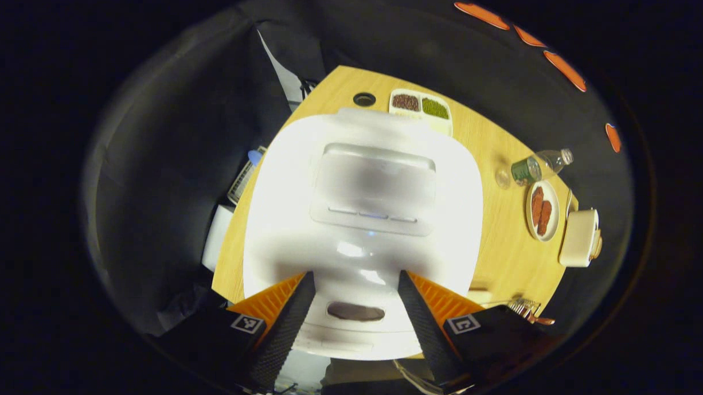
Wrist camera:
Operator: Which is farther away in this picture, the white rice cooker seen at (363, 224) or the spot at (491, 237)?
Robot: The spot at (491, 237)
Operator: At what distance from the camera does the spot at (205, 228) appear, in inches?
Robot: ~27.5 inches
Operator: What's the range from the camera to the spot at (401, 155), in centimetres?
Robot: ~18.5 centimetres
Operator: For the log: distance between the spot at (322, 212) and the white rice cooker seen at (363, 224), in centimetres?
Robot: ~4.0 centimetres
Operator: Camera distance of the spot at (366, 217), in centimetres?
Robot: ~16.8 centimetres
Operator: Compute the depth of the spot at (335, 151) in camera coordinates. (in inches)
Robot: ~7.3 inches
